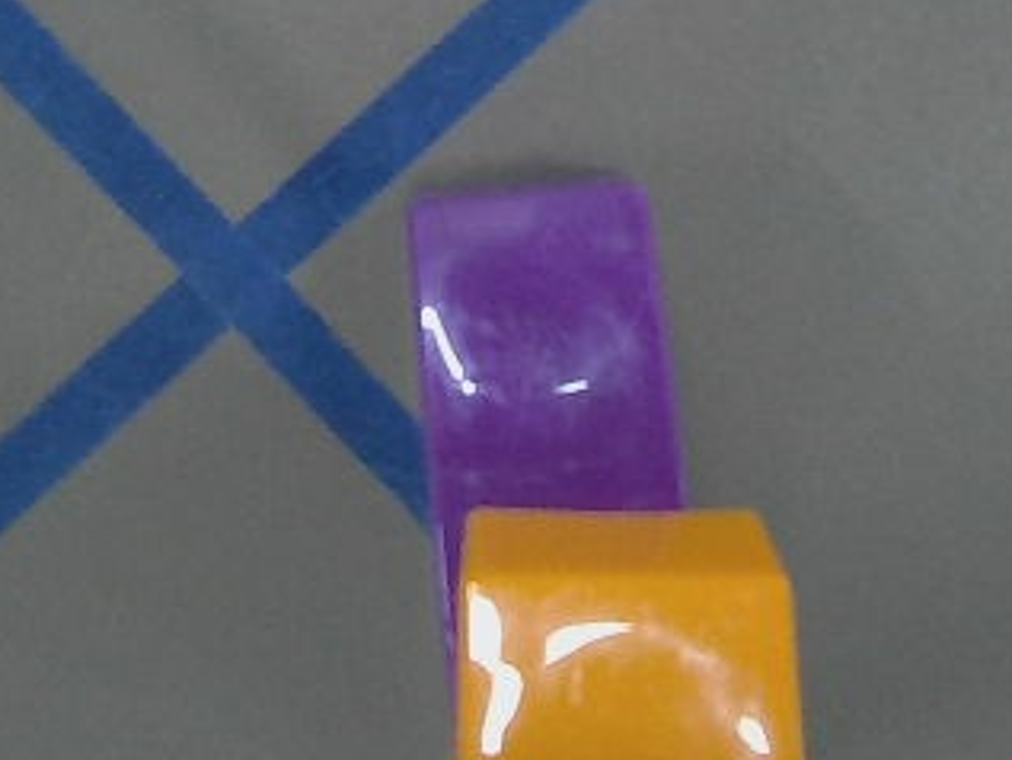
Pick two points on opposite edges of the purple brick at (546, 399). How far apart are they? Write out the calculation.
Physical span ≈ 3.1 cm
Edge pixels: (427, 412), (675, 387)
Span in pixels = √((675 - 427)² + (412 - 387)²) = 249 px
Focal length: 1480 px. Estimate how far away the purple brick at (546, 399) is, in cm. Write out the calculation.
Distance = focal length · physical span / span in pixels = 1480 · 3.1 / 249 = 18.4 cm
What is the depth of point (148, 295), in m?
0.206
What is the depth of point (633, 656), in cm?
13.9
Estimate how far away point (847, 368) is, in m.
0.211
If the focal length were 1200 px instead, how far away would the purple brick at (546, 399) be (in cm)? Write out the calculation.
Distance = focal length · physical span / span in pixels = 1200 · 3.1 / 249 = 14.9 cm
